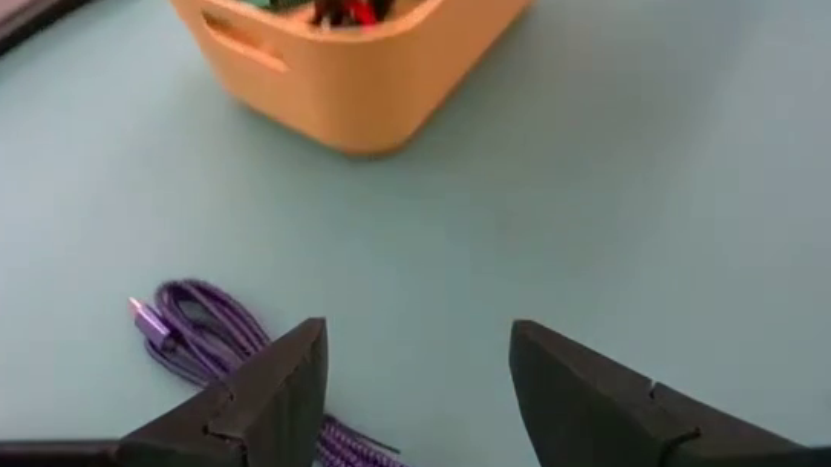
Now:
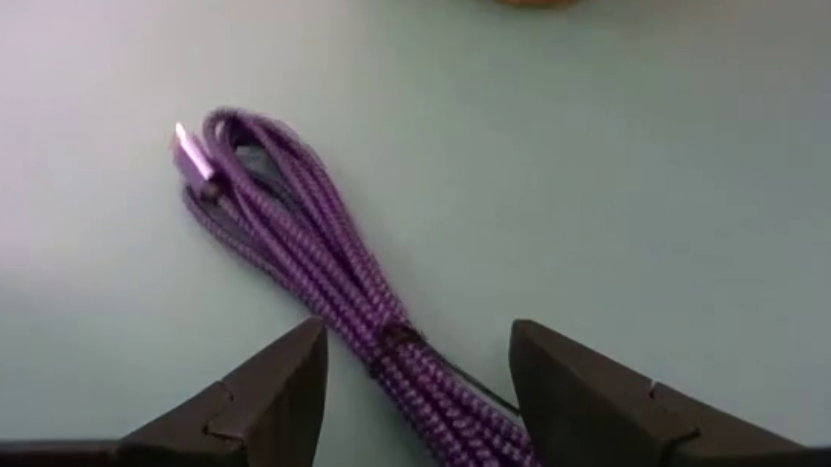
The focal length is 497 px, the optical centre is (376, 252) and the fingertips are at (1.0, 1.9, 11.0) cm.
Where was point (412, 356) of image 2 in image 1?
[333, 435]
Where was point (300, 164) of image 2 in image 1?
[230, 311]
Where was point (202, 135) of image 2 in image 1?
[154, 304]
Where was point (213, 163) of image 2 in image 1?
[166, 322]
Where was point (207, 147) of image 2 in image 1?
[159, 312]
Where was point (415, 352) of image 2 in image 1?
[330, 429]
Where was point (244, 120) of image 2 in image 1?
[183, 287]
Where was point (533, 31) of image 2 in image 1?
[378, 175]
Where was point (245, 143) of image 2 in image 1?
[183, 299]
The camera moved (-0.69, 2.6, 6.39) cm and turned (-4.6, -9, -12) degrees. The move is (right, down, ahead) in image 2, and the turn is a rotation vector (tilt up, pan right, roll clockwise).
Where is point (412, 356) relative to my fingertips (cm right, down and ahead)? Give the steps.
In image 1: (333, 435)
Lens distortion: small
Without the rotation = (333, 435) rotated by (4.6, 9, 12) degrees = (379, 386)
Shift in x = 379 − 412 = -33 px
Pixels from centre = 379 − 376 = 3 px
Depth = (focal length × move right − pixels from centre × move ahead) ÷ shift = (497 × (-0.69) − 3 × 6.39) ÷ (-33) = (-342.93 − 19.17) ÷ (-33) = -362.1 ÷ (-33) = 11.0 cm
Right of the camera = (x − centre x) × depth ÷ focal length = (412 − 376) × 11.0 ÷ 497 = 0.8 cm
Down from the camera = (y − centre y) × depth ÷ focal length = (356 − 252) × 11.0 ÷ 497 = 2.3 cm
From the fingertips = (right, down, depth) − fingertips = (0.8, 2.3, 11.0) − (1.0, 1.9, 11.0) = (-0.2, 0.4, 0.0) cm
Would closing now pinch that exact spot? yes
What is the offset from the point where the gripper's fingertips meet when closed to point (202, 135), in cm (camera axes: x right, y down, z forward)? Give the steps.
In image 1: (154, 304)
Lens distortion: small
Without the rotation = (154, 304) rotated by (4.6, 9, 12) degrees = (241, 226)
Shift in y = 226 − 135 = 91 px
Pixels from centre = 226 − 252 = -26 px
Depth = (focal length × move down − pixels from centre × move ahead) ÷ shift = (497 × 2.6 − (-26) × 6.39) ÷ 91 = (1292.2 − (-166.14)) ÷ 91 = 1458.34 ÷ 91 = 16.0 cm
Right of the camera = (x − centre x) × depth ÷ focal length = (202 − 376) × 16.0 ÷ 497 = -5.6 cm
Down from the camera = (y − centre y) × depth ÷ focal length = (135 − 252) × 16.0 ÷ 497 = -3.8 cm
From the fingertips = (right, down, depth) − fingertips = (-5.6, -3.8, 16.0) − (1.0, 1.9, 11.0) = (-6.6, -5.7, 5.0) cm
Would closing now pinch that exact spot? no
